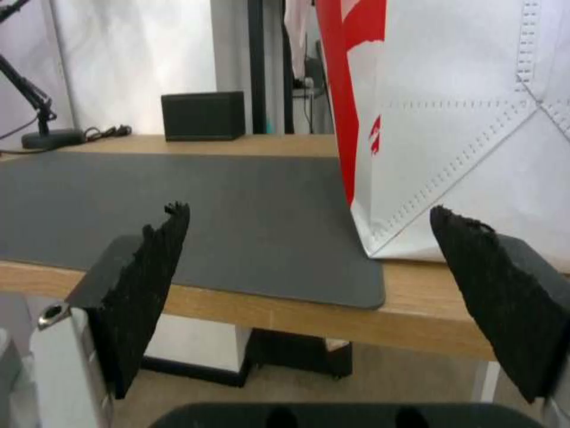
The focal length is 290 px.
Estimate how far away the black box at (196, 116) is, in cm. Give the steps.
True size ≈ 22.5 cm
Edges: (163, 118), (244, 115)
Size in the image = √((244 − 163)² + (118 − 115)²) = 81 px
Depth = focal length × true size / size in the image = 290 × 22.5 / 81 = 80.6 cm
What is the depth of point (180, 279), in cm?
25.0
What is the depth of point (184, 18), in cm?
84.6
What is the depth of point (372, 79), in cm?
22.1
